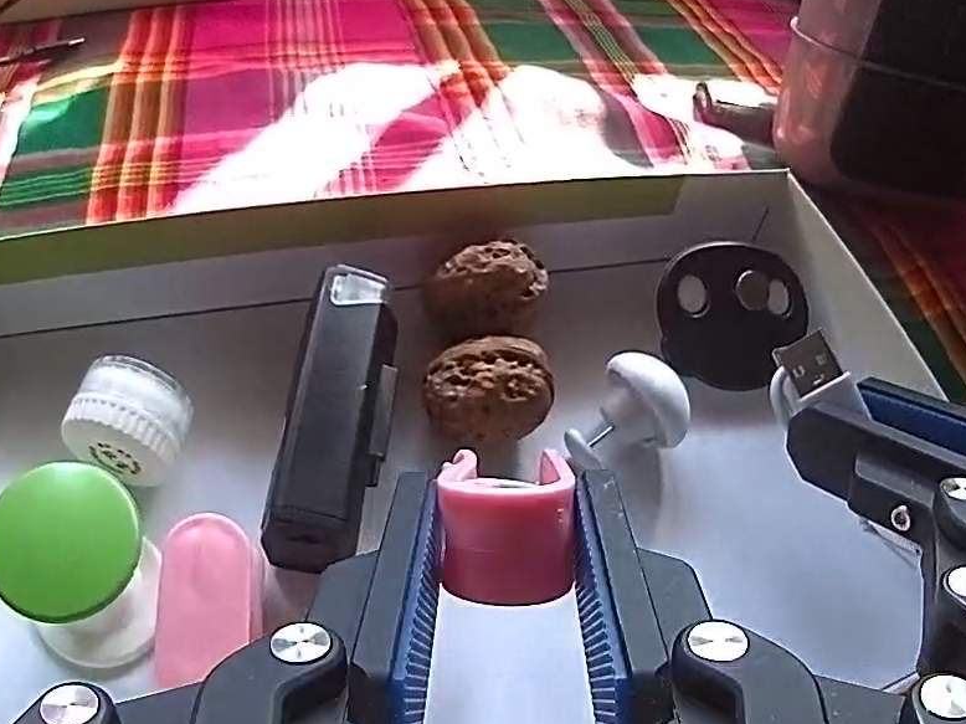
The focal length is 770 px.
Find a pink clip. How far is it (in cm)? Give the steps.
Location: (507, 534)
Edge pixels: (443, 527), (573, 527)
Span in the image = 573 - 443 = 130 px
Actual span ≈ 1.9 cm
Distance = focal length * actual span / span in the image = 770 * 1.9 / 130 = 11.3 cm
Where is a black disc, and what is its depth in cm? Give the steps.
Location: (728, 299)
Edge pixels: (732, 242), (732, 390)
Span in the image = 390 - 242 = 148 px
Actual span ≈ 4.1 cm
Distance = focal length * actual span / span in the image = 770 * 4.1 / 148 = 21.3 cm
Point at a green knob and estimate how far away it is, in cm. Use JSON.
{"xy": [58, 545], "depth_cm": 11.7}
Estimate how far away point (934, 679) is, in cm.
6.6
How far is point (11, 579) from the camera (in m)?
0.11
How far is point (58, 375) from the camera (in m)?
0.17
